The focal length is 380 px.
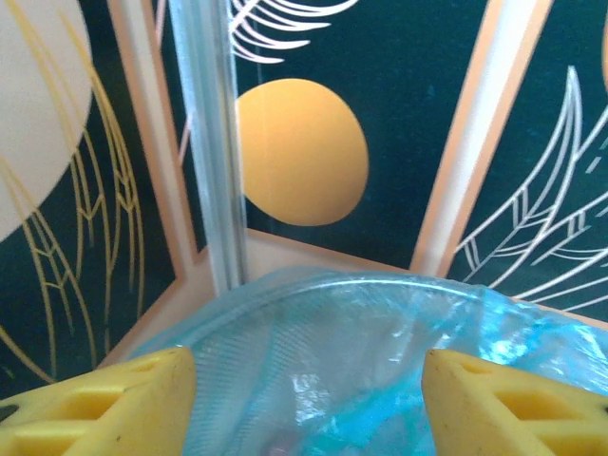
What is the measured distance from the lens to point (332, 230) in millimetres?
459

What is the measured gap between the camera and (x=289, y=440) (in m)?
0.195

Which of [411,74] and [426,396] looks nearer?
[426,396]

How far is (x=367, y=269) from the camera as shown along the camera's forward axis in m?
0.477

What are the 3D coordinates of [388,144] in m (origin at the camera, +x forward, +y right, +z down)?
(0.369, 0.085, -0.084)

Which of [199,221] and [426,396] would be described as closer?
[426,396]

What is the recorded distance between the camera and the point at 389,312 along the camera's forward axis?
0.661 ft

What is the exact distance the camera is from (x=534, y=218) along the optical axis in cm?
36.2

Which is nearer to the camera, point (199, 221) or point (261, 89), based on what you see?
point (261, 89)

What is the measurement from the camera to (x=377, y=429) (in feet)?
0.649

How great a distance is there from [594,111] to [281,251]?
1.178ft

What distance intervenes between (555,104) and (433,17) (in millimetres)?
120

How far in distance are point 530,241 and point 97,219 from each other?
0.405 m

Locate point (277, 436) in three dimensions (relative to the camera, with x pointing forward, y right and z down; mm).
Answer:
(195, -13, 108)

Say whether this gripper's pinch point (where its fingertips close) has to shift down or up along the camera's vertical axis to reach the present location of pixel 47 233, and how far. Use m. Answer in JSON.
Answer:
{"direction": "up", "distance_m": 0.032}

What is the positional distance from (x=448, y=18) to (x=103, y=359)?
422 millimetres

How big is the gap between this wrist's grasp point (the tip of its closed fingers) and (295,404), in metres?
0.119

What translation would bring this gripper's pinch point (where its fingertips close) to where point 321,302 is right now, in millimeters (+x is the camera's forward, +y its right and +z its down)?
(109, 9, 5)

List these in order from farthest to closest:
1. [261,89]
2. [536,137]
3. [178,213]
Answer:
[178,213], [261,89], [536,137]

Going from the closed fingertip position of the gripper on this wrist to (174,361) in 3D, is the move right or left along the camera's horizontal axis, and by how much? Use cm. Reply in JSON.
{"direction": "left", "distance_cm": 3.0}

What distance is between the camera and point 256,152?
0.429 meters

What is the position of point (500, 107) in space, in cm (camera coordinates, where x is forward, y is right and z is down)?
(31.5, 16.8, -10.4)

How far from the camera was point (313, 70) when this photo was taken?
0.352 metres

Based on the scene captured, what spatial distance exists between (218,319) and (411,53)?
269 mm

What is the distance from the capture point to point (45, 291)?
0.274 metres

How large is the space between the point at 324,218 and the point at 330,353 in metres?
0.263

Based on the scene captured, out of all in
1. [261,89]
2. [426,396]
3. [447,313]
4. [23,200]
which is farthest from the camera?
[261,89]
